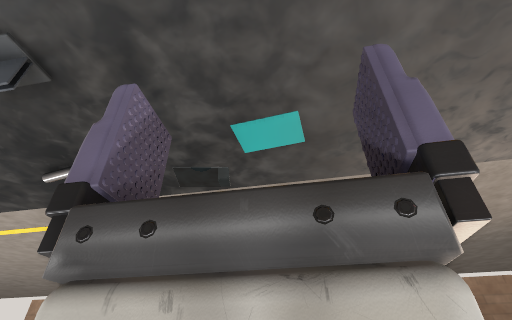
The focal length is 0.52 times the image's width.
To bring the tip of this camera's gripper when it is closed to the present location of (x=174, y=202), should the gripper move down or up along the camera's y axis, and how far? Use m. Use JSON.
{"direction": "down", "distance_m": 0.040}

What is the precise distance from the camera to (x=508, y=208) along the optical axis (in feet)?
9.161

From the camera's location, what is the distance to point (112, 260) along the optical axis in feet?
0.215

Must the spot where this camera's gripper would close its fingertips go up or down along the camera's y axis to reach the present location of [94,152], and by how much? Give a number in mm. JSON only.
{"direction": "down", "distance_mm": 26}

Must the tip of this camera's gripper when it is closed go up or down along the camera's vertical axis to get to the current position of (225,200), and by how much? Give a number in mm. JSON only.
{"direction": "down", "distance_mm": 39}

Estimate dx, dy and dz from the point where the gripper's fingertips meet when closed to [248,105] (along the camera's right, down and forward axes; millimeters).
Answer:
(-8, -45, 242)

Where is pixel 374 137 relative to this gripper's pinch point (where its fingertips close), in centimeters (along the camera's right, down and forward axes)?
(4.6, 2.0, -2.6)

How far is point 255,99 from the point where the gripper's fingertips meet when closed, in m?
0.239

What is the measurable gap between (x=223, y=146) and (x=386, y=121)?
36.6 cm

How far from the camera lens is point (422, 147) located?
0.075m

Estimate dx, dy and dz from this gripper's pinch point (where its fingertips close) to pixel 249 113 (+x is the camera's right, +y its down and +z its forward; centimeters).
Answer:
(-0.7, -3.6, 25.4)

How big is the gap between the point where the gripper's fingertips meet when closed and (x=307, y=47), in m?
0.206

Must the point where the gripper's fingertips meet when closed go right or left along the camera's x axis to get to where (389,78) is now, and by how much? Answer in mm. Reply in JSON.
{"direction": "right", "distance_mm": 47}

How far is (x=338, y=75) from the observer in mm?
332

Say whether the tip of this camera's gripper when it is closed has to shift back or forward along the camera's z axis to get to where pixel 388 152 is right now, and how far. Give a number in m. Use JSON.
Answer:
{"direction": "back", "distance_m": 0.038}

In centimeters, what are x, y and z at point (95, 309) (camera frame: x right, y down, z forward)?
(-3.4, 3.2, 5.9)

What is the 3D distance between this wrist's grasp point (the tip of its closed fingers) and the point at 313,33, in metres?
0.201

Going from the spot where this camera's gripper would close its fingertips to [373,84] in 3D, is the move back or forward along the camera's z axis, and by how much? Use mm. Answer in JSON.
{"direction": "back", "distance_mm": 31}

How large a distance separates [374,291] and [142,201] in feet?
0.194
